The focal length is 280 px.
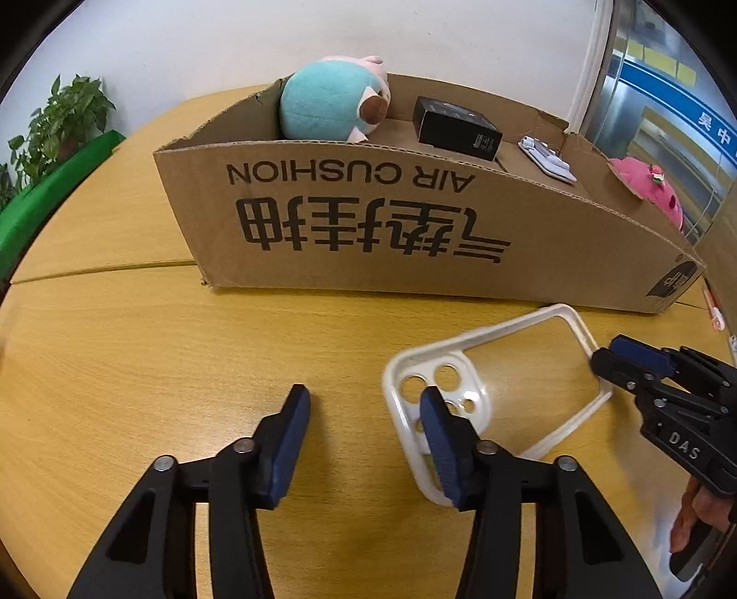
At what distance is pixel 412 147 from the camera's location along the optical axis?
0.280 meters

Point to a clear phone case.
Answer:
(520, 368)

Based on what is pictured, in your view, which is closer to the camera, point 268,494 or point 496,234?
point 268,494

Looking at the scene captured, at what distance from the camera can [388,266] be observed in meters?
0.140

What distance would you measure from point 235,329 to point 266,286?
0.030m

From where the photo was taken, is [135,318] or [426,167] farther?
[135,318]

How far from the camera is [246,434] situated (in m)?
0.115

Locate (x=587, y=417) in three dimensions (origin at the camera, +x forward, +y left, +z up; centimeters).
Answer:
(12.6, -13.7, -6.1)

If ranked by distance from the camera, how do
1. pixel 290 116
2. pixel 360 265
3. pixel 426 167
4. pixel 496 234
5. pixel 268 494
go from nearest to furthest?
pixel 268 494
pixel 426 167
pixel 496 234
pixel 360 265
pixel 290 116

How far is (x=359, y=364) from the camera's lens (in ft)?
0.460

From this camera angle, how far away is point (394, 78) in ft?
0.972

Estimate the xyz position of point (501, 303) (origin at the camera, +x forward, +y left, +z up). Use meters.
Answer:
(0.168, -0.089, 0.009)

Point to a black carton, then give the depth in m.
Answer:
[454, 129], 0.268 m

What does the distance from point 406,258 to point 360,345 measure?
50 millimetres

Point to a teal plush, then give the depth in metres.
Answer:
[327,104], 0.192 metres

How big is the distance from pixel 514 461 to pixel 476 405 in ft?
0.201

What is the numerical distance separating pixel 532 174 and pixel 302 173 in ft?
1.096

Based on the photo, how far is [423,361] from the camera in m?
0.141

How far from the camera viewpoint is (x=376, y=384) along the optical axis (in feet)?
0.441

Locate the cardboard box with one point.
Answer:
[368,230]

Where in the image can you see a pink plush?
[645,189]

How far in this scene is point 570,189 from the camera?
0.954ft

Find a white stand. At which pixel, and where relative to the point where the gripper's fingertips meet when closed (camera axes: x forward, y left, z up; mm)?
(547, 161), offset (162, -259, 254)
